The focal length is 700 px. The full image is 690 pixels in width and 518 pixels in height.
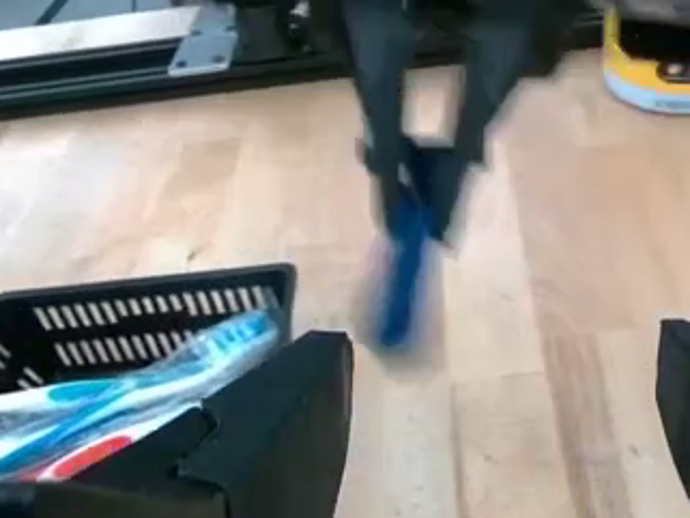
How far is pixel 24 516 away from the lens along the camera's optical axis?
3.9 centimetres

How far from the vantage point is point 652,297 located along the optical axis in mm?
343

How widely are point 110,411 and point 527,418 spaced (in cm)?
17.9

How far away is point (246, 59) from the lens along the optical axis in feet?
1.859

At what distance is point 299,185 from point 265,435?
1.331ft

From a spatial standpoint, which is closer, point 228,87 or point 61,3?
point 228,87

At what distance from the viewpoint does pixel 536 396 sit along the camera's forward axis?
1.052 ft

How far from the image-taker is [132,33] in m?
0.675

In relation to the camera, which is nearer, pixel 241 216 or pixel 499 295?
pixel 499 295

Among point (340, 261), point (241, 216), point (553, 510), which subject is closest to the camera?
point (553, 510)

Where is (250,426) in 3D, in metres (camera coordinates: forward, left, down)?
(0.072, 0.009, 0.017)

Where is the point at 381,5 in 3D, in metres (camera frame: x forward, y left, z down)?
(0.176, -0.010, -0.065)

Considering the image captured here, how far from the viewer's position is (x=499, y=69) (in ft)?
0.575

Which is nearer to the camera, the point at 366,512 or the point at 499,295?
the point at 366,512

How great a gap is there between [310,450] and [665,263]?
325 mm

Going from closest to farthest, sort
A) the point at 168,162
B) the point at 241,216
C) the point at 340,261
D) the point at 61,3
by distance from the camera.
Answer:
1. the point at 340,261
2. the point at 241,216
3. the point at 168,162
4. the point at 61,3

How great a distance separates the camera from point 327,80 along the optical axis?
0.557 m

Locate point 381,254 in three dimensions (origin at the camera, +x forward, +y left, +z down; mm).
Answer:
(406, -22, -3)

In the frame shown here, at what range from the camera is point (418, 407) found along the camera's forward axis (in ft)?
1.086

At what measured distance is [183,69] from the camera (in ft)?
1.875

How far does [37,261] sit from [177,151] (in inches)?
4.82
